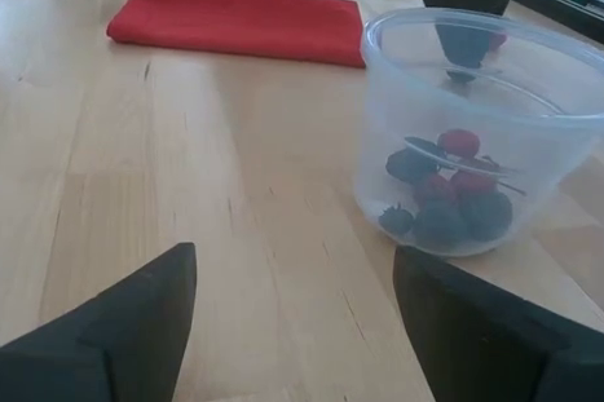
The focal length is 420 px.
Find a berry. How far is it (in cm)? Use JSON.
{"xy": [486, 211], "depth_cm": 18.3}
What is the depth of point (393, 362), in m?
0.163
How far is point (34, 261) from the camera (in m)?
0.185
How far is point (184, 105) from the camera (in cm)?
29.6
